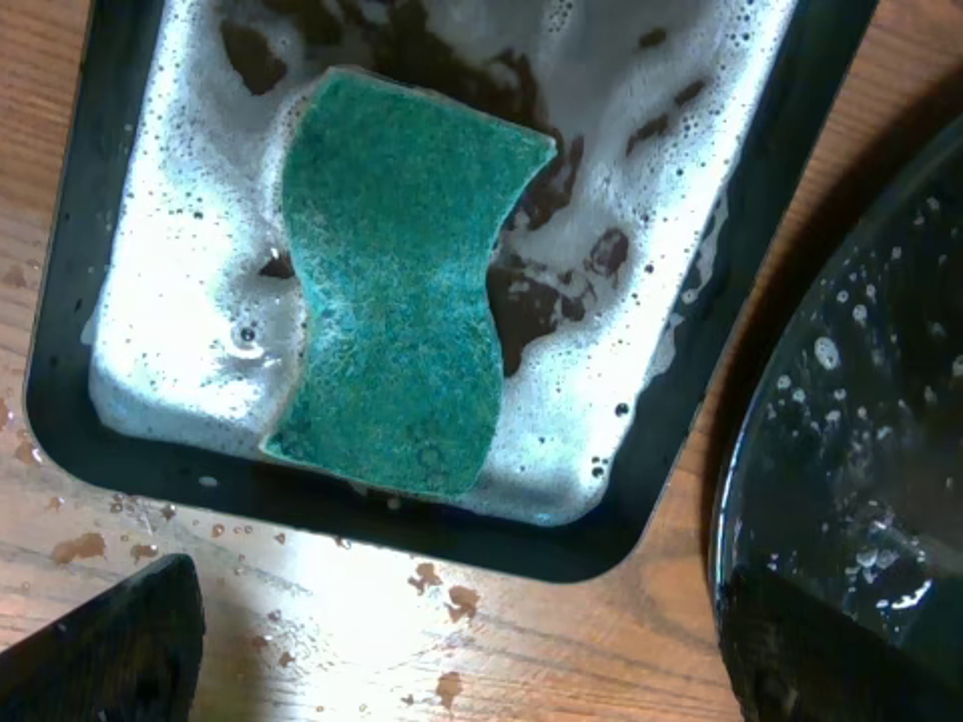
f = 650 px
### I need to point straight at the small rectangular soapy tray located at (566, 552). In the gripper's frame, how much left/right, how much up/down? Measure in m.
right 0.036 and down 0.086

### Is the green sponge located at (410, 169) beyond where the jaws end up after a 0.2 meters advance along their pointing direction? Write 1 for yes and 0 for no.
0

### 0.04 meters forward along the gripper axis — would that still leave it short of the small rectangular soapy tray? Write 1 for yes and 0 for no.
1

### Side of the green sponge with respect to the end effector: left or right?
left

